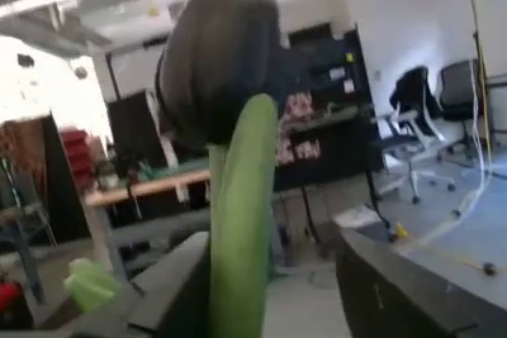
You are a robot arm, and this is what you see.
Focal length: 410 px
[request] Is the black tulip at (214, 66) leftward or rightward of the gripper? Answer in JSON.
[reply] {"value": "left"}
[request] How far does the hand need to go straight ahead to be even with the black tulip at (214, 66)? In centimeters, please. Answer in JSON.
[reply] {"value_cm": 1.2}
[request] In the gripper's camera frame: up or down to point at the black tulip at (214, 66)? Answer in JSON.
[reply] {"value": "up"}
